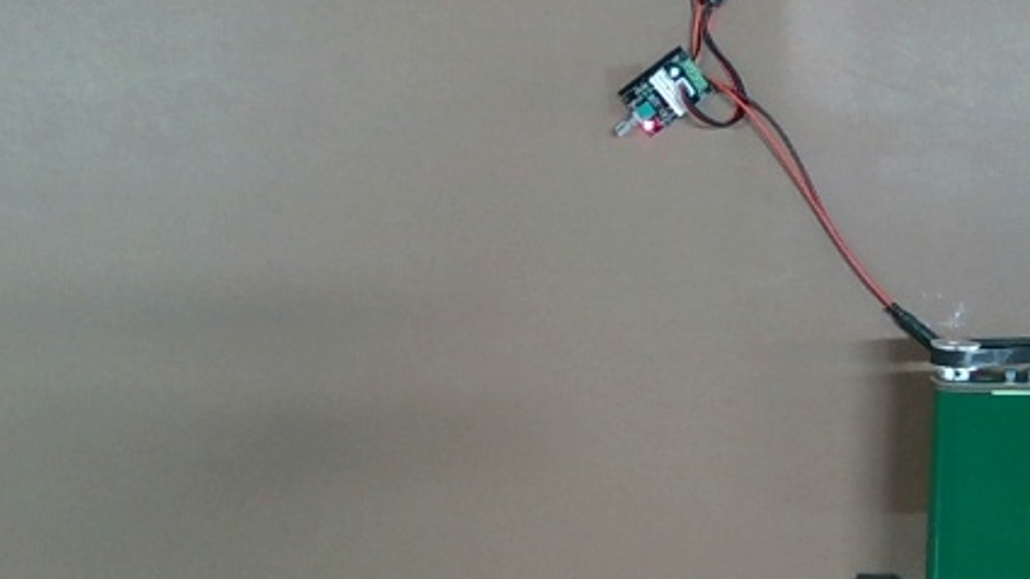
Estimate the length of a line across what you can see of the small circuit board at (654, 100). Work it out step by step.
True span ≈ 6.4 cm
Opposite edges: (615, 129), (698, 69)
Span in the image = √((698 - 615)² + (129 - 69)²) = 102 px
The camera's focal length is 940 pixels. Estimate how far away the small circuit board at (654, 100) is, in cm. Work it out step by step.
Depth = focal length · true span / span in the image = 940 · 6.4 / 102 = 59.0 cm
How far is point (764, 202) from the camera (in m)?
0.605
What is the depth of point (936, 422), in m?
0.554
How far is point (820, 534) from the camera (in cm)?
62.5
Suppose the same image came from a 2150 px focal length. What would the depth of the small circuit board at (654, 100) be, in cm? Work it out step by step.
Depth = focal length · true span / span in the image = 2150 · 6.4 / 102 = 134.9 cm
